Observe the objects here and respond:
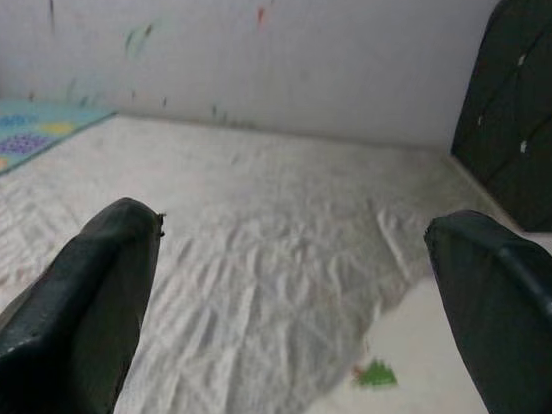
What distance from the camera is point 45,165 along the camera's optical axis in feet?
3.40

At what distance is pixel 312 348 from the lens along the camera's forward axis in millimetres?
566

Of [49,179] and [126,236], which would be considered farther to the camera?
[49,179]

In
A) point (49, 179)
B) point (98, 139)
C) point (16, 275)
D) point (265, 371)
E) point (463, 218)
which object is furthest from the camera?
point (98, 139)

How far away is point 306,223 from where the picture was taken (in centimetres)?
88.0

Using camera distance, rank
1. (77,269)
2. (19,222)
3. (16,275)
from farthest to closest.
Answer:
(19,222) → (16,275) → (77,269)

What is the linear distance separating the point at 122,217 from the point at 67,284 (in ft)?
0.08

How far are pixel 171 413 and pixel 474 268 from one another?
46.0 cm

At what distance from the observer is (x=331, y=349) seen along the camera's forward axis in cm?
56.7

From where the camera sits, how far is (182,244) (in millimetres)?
764

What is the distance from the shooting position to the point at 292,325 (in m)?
0.60

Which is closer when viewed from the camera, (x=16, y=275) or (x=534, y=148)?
(x=16, y=275)

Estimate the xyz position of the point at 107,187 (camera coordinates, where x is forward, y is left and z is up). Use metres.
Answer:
(0.951, 0.397, 0.046)

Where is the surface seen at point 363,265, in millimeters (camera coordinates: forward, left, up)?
(759, -161, -108)

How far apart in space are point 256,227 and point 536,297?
2.564 feet

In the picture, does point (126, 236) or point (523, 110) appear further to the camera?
point (523, 110)

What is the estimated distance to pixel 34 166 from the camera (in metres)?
1.02

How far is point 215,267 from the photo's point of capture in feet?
2.33

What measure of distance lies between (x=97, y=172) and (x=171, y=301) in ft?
1.80

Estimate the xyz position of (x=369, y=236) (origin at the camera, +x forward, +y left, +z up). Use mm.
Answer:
(855, -193, -61)

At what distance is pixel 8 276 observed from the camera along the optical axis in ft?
2.10

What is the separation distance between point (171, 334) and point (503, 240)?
54.5 centimetres

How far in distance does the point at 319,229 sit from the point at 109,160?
616 millimetres
